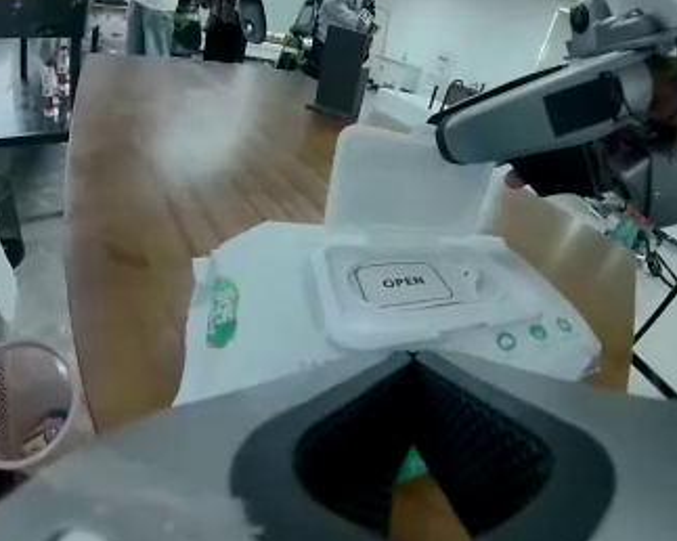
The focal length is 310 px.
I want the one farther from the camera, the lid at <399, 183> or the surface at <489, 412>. The lid at <399, 183>
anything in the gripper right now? No, nothing appears to be held between the gripper's jaws.
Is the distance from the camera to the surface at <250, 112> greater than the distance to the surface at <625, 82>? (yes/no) Yes
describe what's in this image A wrist camera view over a wooden table shows a white pack of wipes with its plastic lid flipped up, another robot arm on the right, a mesh bin at the lower left and people in the background.
